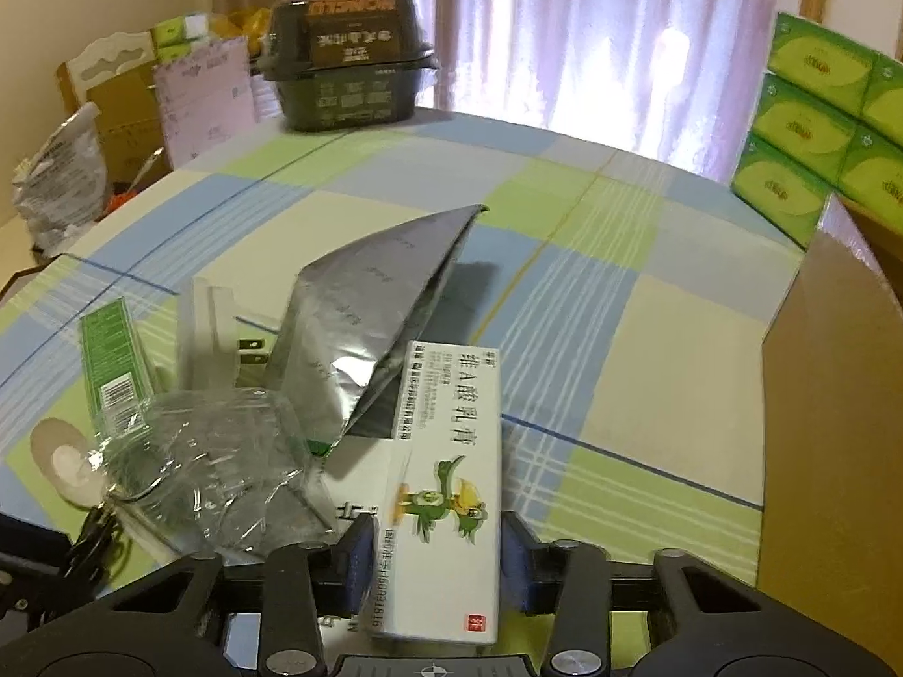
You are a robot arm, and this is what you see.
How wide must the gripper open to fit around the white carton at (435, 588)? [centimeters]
The true width of the white carton at (435, 588) is 3.3 cm.
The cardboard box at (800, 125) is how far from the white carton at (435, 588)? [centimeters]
A string stretched from the white carton at (435, 588) to the cardboard box at (800, 125) would measure 55.3 cm.
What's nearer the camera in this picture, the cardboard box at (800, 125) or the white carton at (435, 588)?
When the cardboard box at (800, 125) and the white carton at (435, 588) are compared by distance to the camera, the closer is the white carton.
